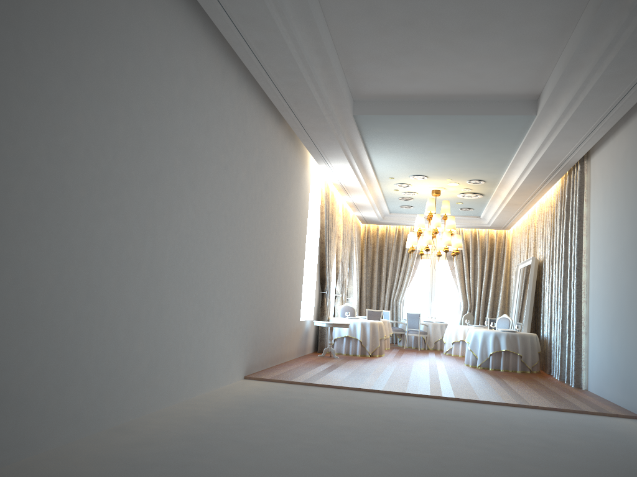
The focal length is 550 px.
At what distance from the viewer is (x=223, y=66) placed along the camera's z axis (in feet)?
22.3

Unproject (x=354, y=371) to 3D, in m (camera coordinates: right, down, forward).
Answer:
(0.64, 2.37, 9.86)

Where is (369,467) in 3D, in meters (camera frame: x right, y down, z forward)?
(0.38, 1.70, 4.09)

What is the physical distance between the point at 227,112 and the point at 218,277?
2118 mm

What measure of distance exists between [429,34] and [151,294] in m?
4.55

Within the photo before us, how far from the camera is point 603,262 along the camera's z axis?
29.5 feet

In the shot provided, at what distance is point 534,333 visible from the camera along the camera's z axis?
13.6m

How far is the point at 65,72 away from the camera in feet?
12.9

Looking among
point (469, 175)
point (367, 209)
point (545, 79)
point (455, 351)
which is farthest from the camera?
point (367, 209)

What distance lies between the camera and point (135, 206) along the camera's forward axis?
195 inches

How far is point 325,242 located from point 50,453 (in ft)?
31.5

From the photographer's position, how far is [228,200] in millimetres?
7204

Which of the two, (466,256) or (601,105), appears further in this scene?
(466,256)

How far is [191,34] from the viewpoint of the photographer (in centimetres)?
589

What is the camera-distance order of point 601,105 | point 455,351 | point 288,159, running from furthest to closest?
point 455,351 > point 288,159 > point 601,105

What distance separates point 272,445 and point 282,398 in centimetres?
226

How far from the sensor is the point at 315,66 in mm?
7195

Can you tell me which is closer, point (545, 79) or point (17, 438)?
point (17, 438)

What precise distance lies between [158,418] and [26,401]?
1.67 metres

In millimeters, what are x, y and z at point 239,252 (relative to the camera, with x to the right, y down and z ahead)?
(-1106, 195, 7695)

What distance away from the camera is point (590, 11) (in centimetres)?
584

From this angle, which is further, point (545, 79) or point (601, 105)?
point (545, 79)

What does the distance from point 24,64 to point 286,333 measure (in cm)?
767
